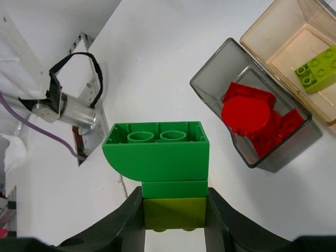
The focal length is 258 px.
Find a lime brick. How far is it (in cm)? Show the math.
Pixel: (322, 69)
Endpoints: (314, 57), (331, 84)
Size in pixels = √((331 − 314)² + (84 − 57)²) = 32 px
Actual size ≈ 3.7 cm
Distance = focal length × actual size ÷ size in pixels = 258 × 3.7 ÷ 32 = 29.8 cm
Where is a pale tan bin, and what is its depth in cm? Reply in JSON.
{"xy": [280, 69], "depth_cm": 34.4}
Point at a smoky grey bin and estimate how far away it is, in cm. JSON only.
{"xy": [218, 77], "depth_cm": 36.8}
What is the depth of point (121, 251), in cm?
7.4
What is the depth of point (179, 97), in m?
0.459
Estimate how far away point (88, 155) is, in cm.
61.2
